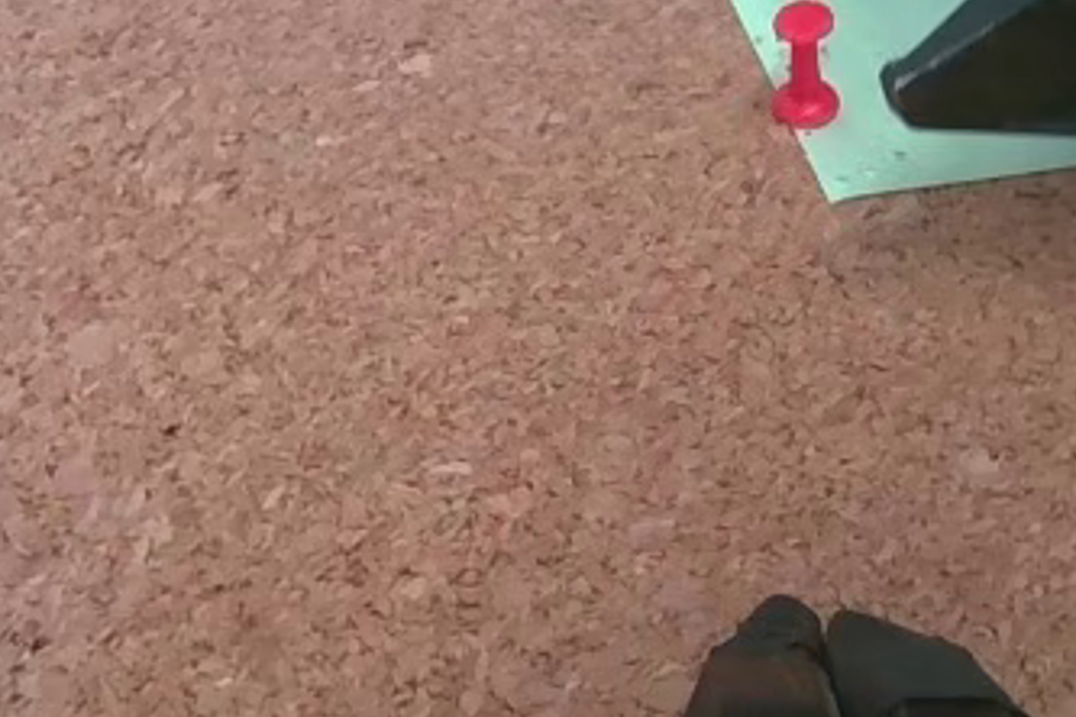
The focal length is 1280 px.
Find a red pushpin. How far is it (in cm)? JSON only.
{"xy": [802, 104], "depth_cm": 14.8}
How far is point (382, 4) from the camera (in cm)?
15.9
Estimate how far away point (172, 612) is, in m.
0.107
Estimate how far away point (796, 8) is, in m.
0.141
